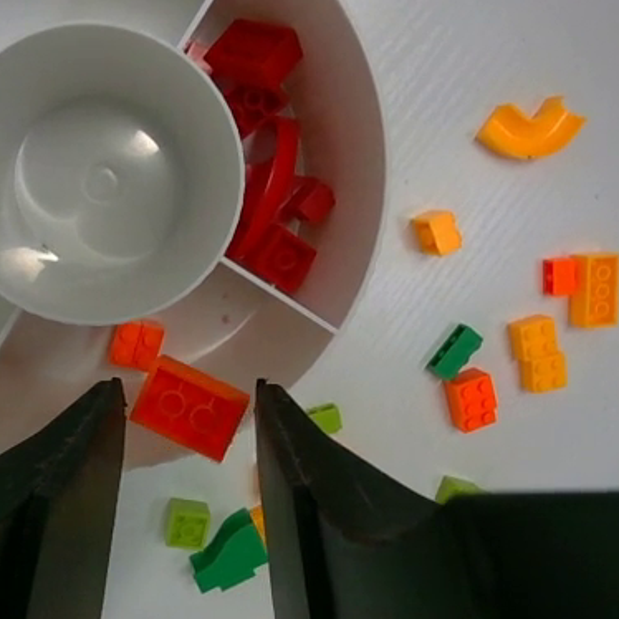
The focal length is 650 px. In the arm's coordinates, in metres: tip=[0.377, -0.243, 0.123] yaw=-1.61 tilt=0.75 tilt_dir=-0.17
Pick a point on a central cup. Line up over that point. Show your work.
Central cup: pixel (90, 153)
Spot straight below the gripper: (186, 392)
Gap right in the picture ≈ -0.026 m
Gap up in the picture ≈ 0.064 m
Picture right, in the arm's axes = (cos(yaw), sin(yaw)) = (cos(-1.61), sin(-1.61)) = (-0.039, -0.999)
Picture up, in the arm's axes = (-sin(yaw), cos(yaw)) = (0.999, -0.039)
Move = gap right × picture right + gap up × picture up = -0.026 × (-0.039, -0.999) + 0.064 × (0.999, -0.039) = (0.065, 0.023) m
New position = tip + move = (0.377, -0.243) + (0.065, 0.023) = (0.442, -0.220) m
Distance to move = √(0.065² + 0.023²) = 0.069 m
Lined up already (within 0.02 m)? 0.069 ≥ 0.02, so no
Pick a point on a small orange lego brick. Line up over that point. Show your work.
Small orange lego brick: pixel (469, 393)
Spot straight below the gripper: (186, 392)
Gap right in the picture ≈ 0.127 m
Gap up in the picture ≈ -0.031 m
Picture right, in the arm's axes = (cos(yaw), sin(yaw)) = (cos(-1.61), sin(-1.61)) = (-0.039, -0.999)
Picture up, in the arm's axes = (-sin(yaw), cos(yaw)) = (0.999, -0.039)
Move = gap right × picture right + gap up × picture up = 0.127 × (-0.039, -0.999) + (-0.031) × (0.999, -0.039) = (-0.036, -0.126) m
New position = tip + move = (0.377, -0.243) + (-0.036, -0.126) = (0.341, -0.369) m
Distance to move = √((-0.036)² + (-0.126)²) = 0.131 m
Lined up already (within 0.02 m)? 0.131 ≥ 0.02, so no
